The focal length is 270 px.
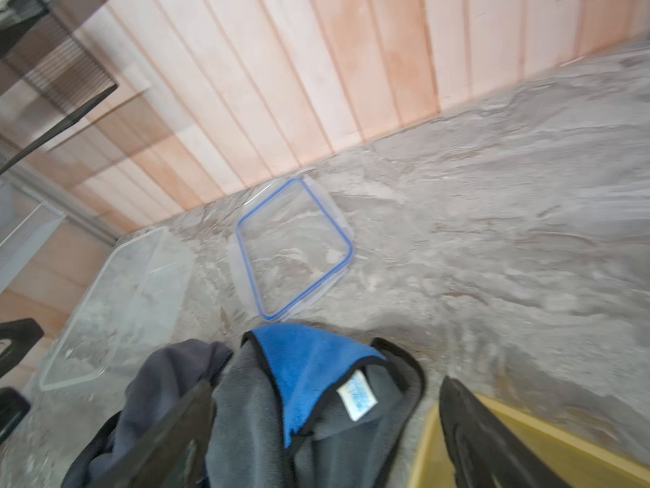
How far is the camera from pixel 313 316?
0.345 meters

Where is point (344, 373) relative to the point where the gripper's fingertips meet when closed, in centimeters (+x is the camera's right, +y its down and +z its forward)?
(1.5, 5.5, 14.3)

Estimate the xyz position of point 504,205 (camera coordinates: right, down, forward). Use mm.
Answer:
(204, -41, 305)

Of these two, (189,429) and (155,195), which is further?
(155,195)

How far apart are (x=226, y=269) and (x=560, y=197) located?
477 mm

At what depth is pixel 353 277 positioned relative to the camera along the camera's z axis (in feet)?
1.144

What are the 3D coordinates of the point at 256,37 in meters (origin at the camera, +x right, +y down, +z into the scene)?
(-0.108, -0.303, 0.428)

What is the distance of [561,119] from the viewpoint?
33.0 centimetres

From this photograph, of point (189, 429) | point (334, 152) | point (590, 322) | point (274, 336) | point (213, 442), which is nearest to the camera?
point (189, 429)

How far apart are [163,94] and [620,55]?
2.305ft

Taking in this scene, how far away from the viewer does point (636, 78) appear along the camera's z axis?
12.27 inches

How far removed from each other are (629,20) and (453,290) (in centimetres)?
42.2

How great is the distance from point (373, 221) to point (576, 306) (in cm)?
22.8

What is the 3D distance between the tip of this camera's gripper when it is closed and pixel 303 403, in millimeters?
176

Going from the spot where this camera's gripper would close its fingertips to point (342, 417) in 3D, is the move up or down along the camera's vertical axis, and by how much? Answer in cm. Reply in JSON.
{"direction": "down", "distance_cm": 9.0}

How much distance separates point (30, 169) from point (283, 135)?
0.629 m

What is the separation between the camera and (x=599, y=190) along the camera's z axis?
0.872 ft

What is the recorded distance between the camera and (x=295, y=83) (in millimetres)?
471

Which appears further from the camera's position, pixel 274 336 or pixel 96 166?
pixel 96 166

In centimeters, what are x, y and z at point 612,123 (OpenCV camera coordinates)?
(32.1, -12.5, 29.6)

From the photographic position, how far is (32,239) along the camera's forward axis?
0.604m

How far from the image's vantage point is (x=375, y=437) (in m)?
0.224

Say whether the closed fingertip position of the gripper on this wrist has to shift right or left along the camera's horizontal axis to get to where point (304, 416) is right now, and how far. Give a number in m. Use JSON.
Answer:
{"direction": "left", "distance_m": 0.021}

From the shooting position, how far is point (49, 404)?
513 mm

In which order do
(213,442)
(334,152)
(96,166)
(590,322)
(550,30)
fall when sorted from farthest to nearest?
1. (96,166)
2. (334,152)
3. (550,30)
4. (213,442)
5. (590,322)

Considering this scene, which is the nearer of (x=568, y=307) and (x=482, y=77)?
(x=568, y=307)

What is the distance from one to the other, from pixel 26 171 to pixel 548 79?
3.474 ft
